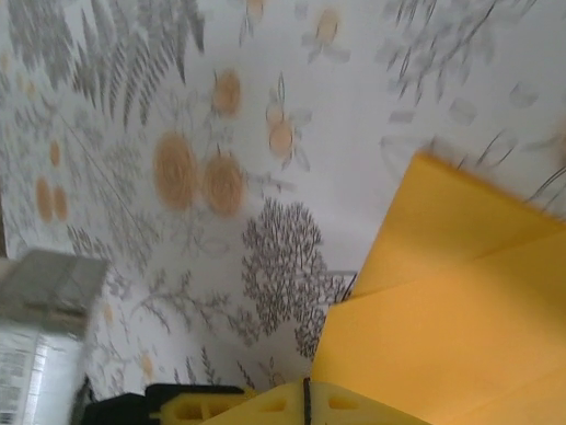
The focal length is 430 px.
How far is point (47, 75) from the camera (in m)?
0.324
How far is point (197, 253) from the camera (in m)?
0.216
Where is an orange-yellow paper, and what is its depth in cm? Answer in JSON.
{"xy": [446, 219], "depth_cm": 12.2}
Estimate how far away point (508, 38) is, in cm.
10.7
